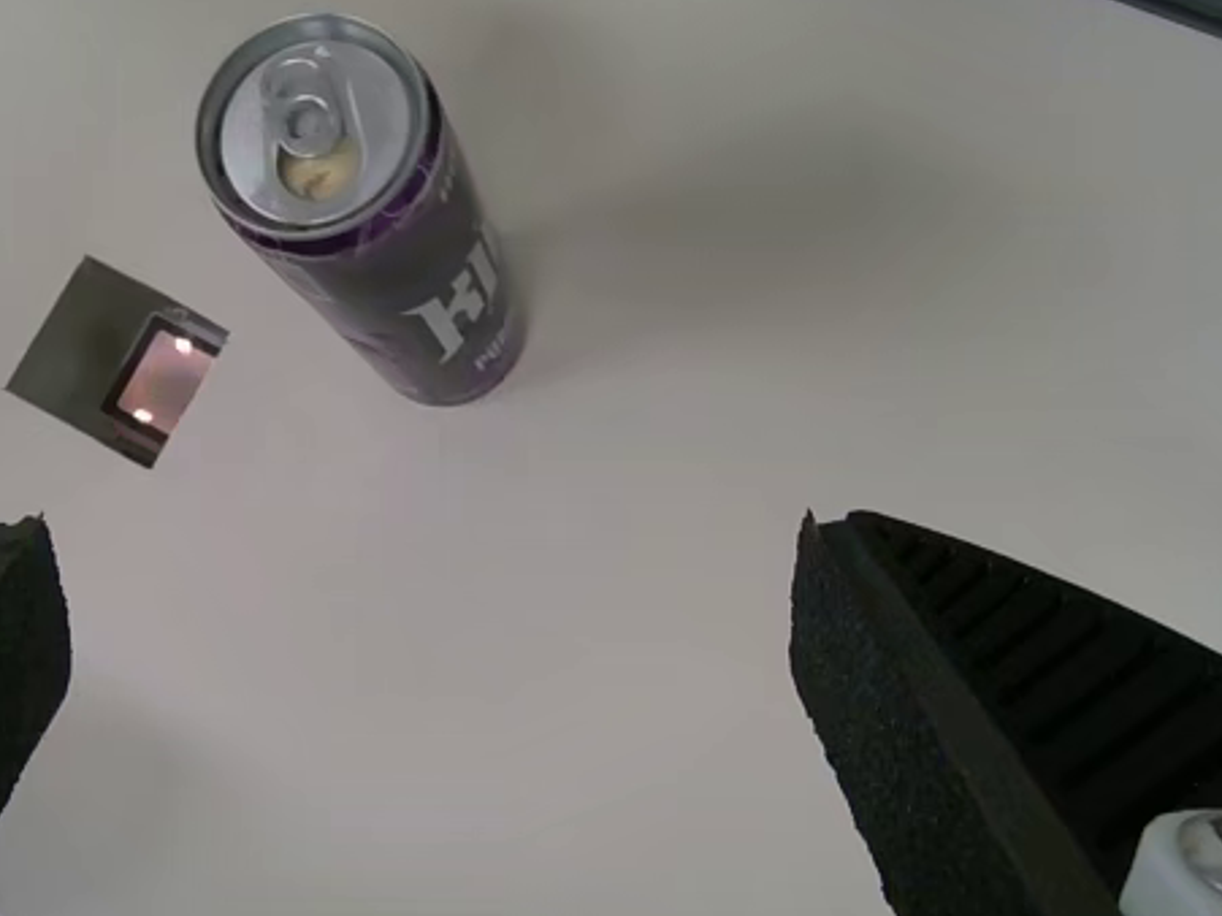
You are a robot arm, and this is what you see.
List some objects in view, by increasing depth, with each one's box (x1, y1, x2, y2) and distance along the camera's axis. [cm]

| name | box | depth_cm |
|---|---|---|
| purple beverage can | [195, 14, 526, 407] | 23.3 |
| small square mirror | [8, 257, 228, 466] | 39.8 |

